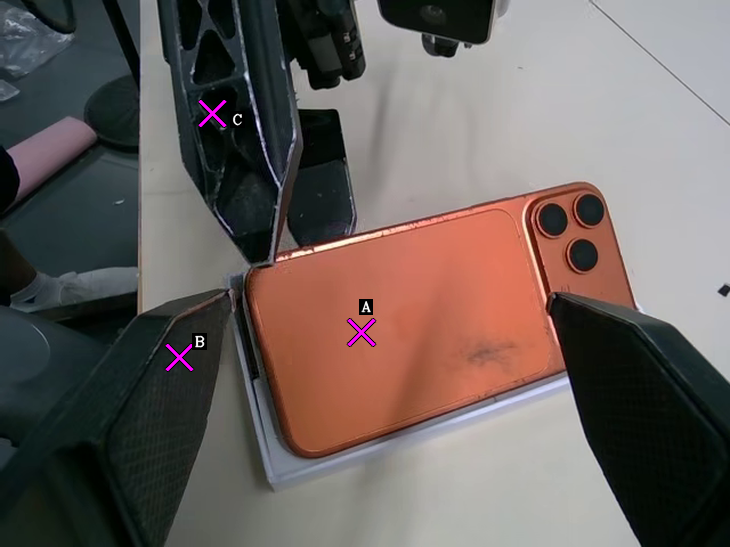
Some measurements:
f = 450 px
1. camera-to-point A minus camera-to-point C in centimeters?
6.5 cm
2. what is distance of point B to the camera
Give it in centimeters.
7.3 cm
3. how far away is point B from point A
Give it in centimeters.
8.8 cm
